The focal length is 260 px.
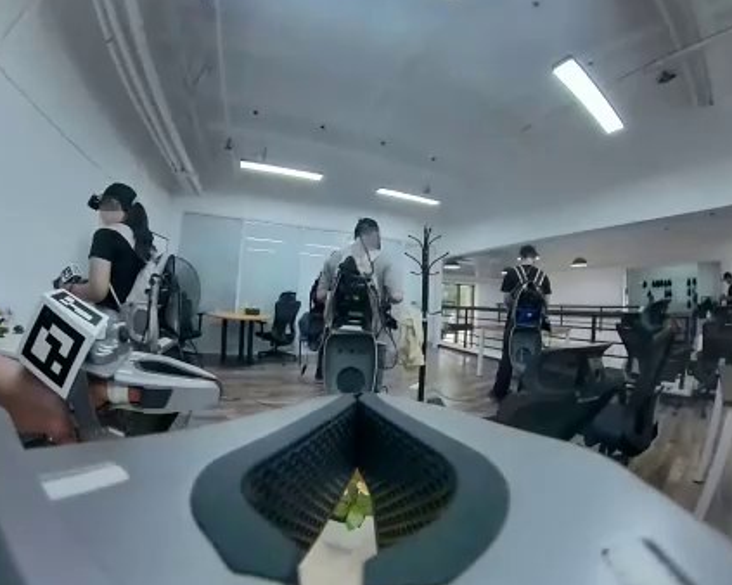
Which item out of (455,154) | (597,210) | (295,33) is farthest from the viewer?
(455,154)

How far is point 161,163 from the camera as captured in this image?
289.5 centimetres

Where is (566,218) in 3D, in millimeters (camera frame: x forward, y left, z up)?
(3274, -3030, 1046)

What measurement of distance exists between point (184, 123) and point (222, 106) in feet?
1.921

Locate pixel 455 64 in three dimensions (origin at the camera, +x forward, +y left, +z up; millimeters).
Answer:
(2178, -1009, 2478)

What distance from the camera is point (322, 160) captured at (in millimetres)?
4036

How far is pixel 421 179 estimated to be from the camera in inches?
185.08

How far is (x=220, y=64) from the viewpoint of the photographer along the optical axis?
155.8 centimetres

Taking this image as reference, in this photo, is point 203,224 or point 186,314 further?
point 203,224

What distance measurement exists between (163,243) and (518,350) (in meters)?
4.639

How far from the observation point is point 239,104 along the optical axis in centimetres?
295.2

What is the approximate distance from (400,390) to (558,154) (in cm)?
425.3

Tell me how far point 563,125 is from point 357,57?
292.8 centimetres

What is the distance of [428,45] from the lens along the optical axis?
1.975 meters

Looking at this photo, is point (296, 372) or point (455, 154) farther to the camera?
point (455, 154)

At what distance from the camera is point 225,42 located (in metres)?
1.867

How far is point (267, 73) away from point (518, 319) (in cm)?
395.2

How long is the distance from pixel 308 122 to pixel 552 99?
3.408 m

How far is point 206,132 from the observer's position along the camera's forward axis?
328.2 cm

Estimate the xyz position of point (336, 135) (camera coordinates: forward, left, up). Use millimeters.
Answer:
(3790, 480, 2539)

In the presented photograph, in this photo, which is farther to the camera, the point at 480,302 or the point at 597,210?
the point at 480,302

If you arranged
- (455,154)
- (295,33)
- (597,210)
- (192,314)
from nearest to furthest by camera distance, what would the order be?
(295,33) → (597,210) → (192,314) → (455,154)

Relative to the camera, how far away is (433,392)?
3.124 m
